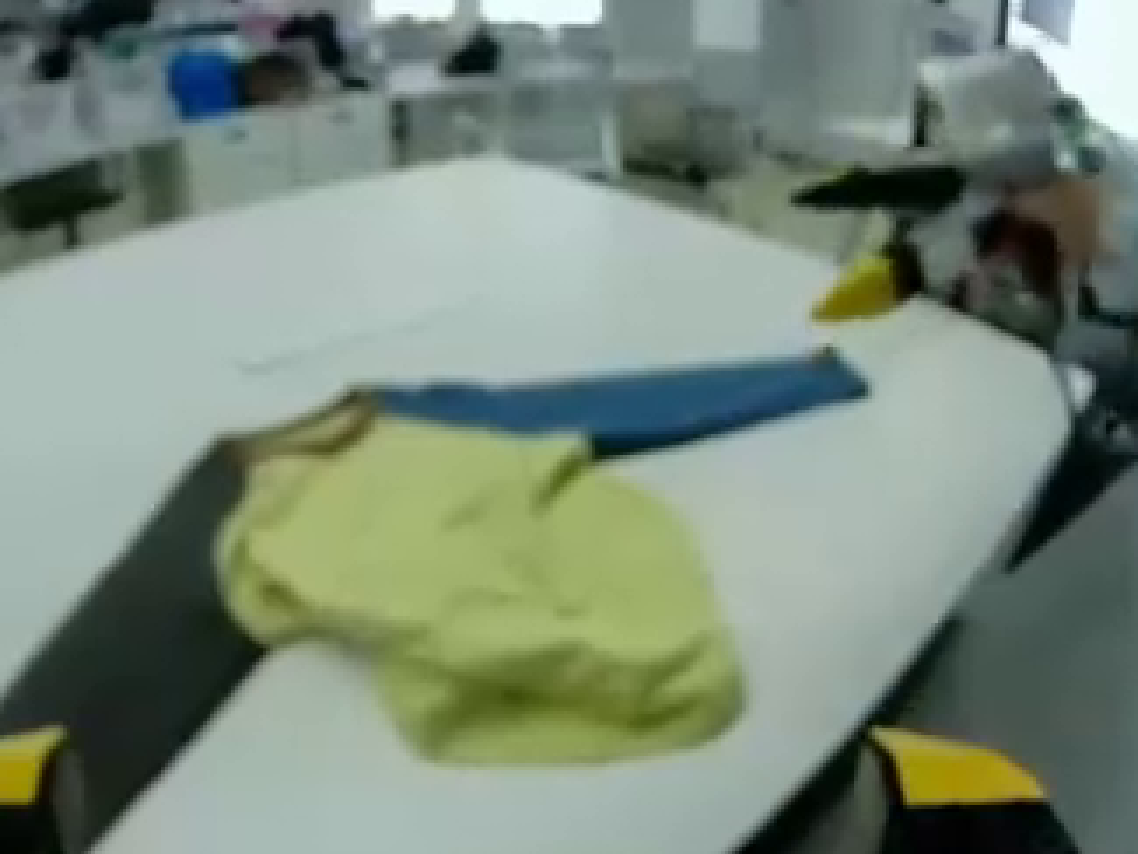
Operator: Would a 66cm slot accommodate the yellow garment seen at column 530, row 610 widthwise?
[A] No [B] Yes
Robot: B
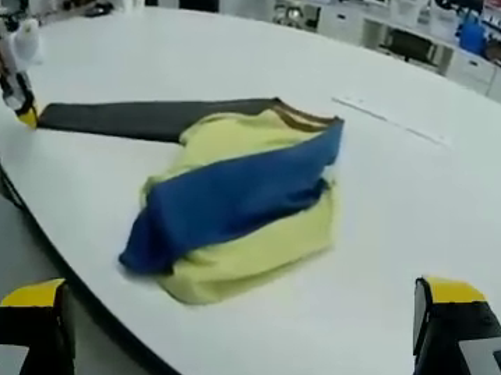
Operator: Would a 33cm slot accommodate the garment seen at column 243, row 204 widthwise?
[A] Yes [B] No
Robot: A
